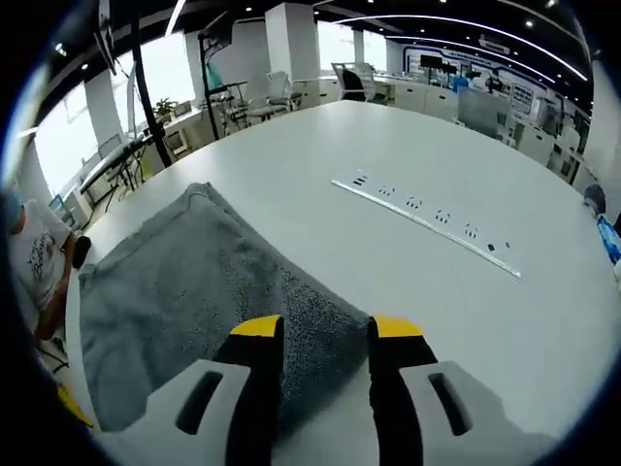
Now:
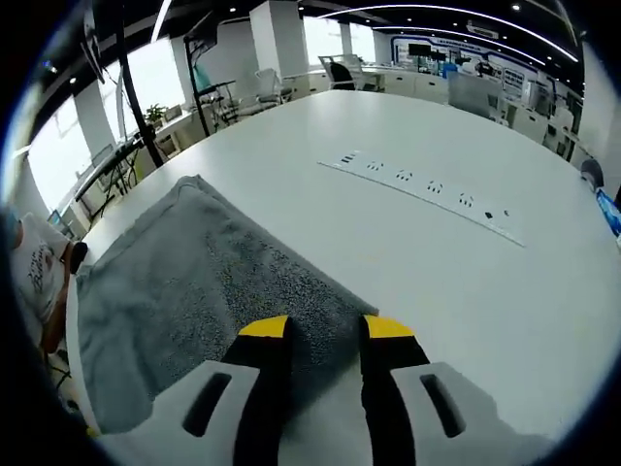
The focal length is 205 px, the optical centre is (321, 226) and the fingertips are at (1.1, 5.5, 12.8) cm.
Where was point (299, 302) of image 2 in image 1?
[307, 322]
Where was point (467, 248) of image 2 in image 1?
[467, 279]
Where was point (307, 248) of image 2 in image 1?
[316, 268]
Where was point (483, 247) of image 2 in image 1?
[483, 279]
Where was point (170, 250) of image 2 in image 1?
[179, 261]
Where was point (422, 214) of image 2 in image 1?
[428, 244]
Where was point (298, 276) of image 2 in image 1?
[307, 298]
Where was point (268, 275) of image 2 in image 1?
[279, 295]
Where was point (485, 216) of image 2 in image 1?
[487, 248]
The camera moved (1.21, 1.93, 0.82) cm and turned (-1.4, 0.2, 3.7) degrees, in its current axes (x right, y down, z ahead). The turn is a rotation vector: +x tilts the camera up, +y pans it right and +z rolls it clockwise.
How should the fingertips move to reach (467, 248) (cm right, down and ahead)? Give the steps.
In image 1: (467, 279)
Lens distortion: too large to triangulate
Depth by eye ≈ 15.2 cm
Right of the camera ≈ 13.3 cm
Down from the camera ≈ 2.0 cm
Offset = (right, down, depth) − fingertips = (13.3, 2.0, 15.2) − (1.1, 5.5, 12.8) = (12.2, -3.5, 2.4) cm
Would closing now pinch that exact spot? no
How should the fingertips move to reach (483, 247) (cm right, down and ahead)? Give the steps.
In image 1: (483, 279)
Lens distortion: too large to triangulate
Depth by eye ≈ 14.9 cm
Right of the camera ≈ 15.5 cm
Down from the camera ≈ 2.0 cm
Offset = (right, down, depth) − fingertips = (15.5, 2.0, 14.9) − (1.1, 5.5, 12.8) = (14.4, -3.5, 2.1) cm
Would closing now pinch that exact spot? no
